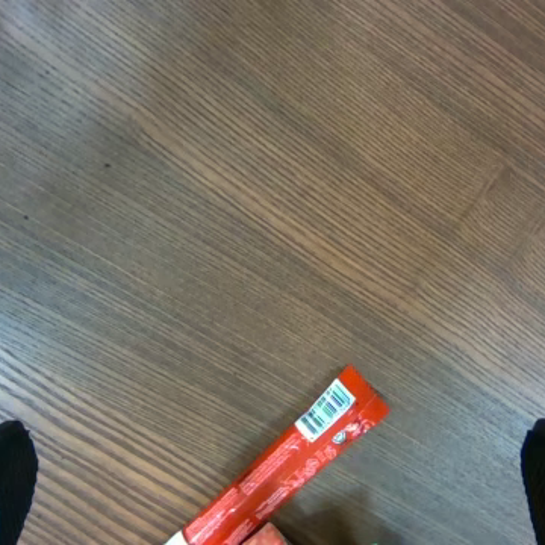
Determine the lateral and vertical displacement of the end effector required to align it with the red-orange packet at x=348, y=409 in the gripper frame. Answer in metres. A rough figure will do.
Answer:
right 0.03 / down 0.10
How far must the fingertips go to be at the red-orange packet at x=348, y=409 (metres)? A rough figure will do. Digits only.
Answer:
0.17
